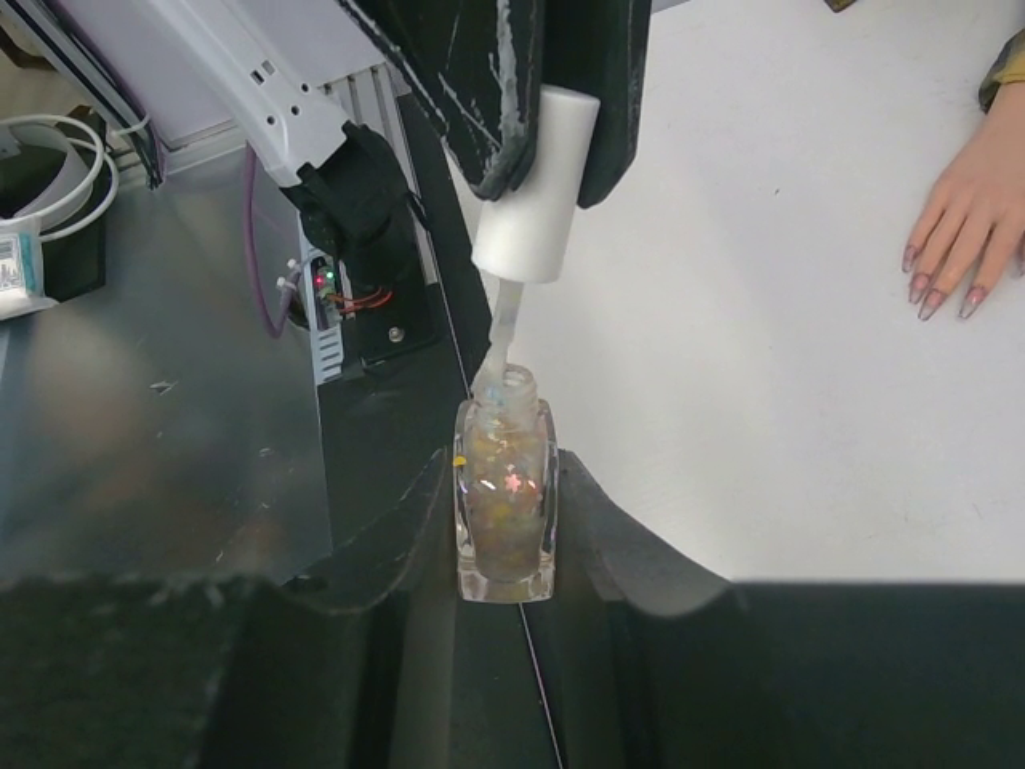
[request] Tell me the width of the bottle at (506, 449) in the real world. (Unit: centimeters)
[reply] 2.0cm.
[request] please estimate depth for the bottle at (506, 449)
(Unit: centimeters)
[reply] 11.8cm.
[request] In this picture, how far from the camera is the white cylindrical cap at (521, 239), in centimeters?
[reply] 10.2cm.
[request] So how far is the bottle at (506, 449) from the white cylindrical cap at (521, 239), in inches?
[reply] 1.5in.
